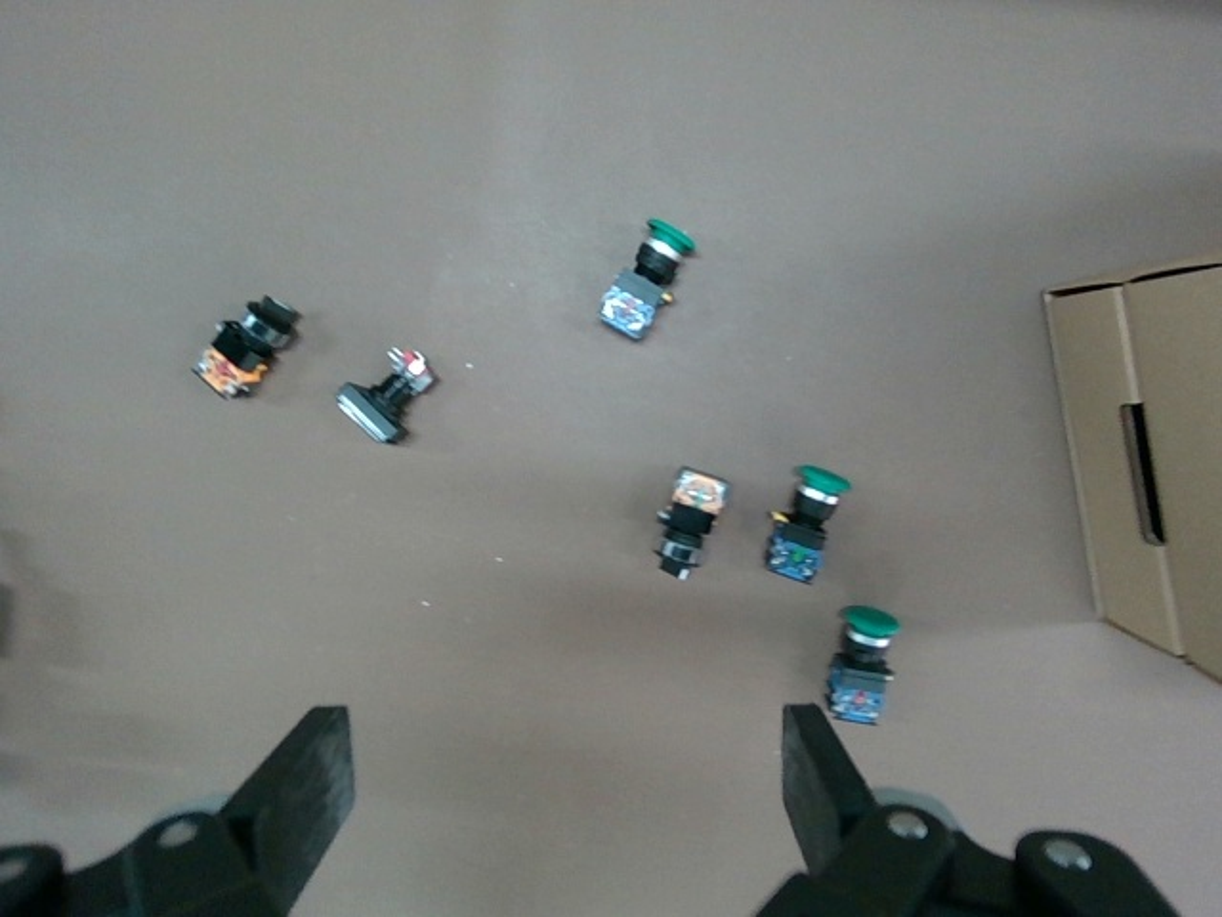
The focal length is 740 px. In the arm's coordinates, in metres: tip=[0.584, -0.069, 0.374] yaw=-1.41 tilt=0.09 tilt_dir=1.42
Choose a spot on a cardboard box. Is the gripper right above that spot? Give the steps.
Cardboard box: pixel (1138, 333)
Going straight down, the gripper lands at: (640, 497)
Gap right in the image: about 0.290 m
Gap up in the image: about 0.106 m
Image right, in the arm's axes = (cos(yaw), sin(yaw)) = (cos(-1.41), sin(-1.41)) = (0.160, -0.987)
Image up, in the arm's axes = (-sin(yaw), cos(yaw)) = (0.987, 0.160)
Move = gap right * image right + gap up * image up = 0.290 * (0.160, -0.987) + 0.106 * (0.987, 0.160) = (0.151, -0.269) m
New position = tip + move = (0.584, -0.069) + (0.151, -0.269) = (0.735, -0.338) m
Distance to move = sqrt(0.151^2 + (-0.269)^2) = 0.308 m
Lined up (within 0.02 m)? 0.308 >= 0.02, so no
